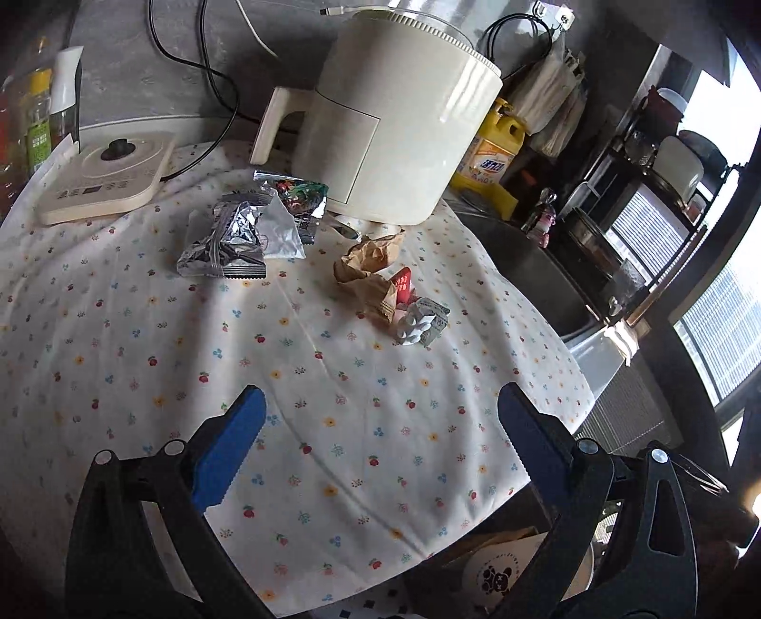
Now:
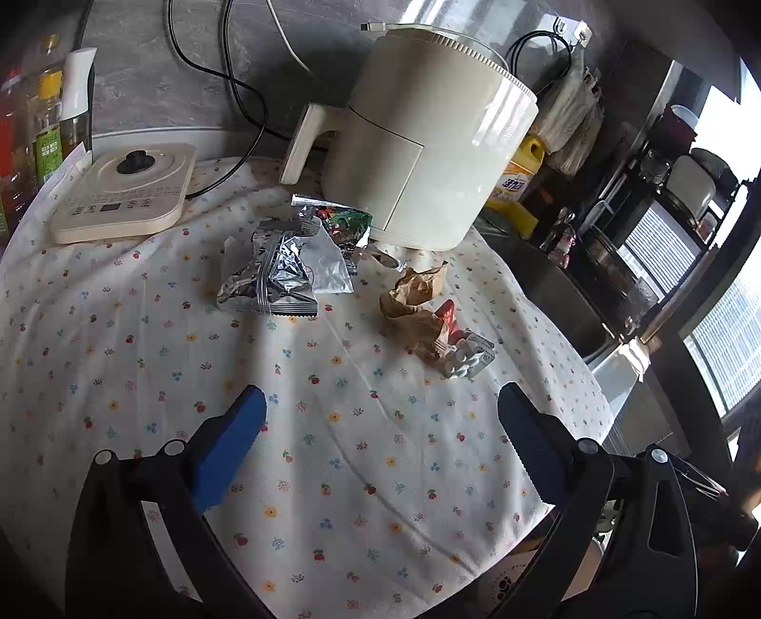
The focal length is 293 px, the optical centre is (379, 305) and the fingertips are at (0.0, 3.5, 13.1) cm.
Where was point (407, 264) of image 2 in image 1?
[367, 234]
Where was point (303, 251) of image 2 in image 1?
[260, 220]
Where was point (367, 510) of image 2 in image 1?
[301, 470]
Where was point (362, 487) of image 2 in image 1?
[297, 446]
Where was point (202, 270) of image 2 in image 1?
[169, 242]
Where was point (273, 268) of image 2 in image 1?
[226, 234]
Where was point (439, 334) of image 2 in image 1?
[386, 295]
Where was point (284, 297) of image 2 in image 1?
[235, 260]
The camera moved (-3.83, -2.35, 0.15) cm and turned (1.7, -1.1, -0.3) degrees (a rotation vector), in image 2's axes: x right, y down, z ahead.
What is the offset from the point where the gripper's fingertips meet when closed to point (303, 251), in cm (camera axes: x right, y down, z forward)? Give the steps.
Match in image 1: (260, 220)
Lens distortion: too large to triangulate
Depth by eye ~ 23.3 cm
Right of the camera ~ -6.3 cm
Down from the camera ~ -4.4 cm
Offset = (right, down, depth) - fingertips = (-6.3, -4.4, 23.3) - (0.0, 3.5, 13.1) = (-6.3, -7.9, 10.2) cm
Between the fingers? no
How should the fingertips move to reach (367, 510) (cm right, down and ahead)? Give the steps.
Match in image 1: (301, 470)
Lens distortion: too large to triangulate
Depth by eye ~ 15.2 cm
Right of the camera ~ -0.8 cm
Down from the camera ~ 13.0 cm
Offset = (right, down, depth) - fingertips = (-0.8, 13.0, 15.2) - (0.0, 3.5, 13.1) = (-0.8, 9.5, 2.1) cm
Between the fingers? no
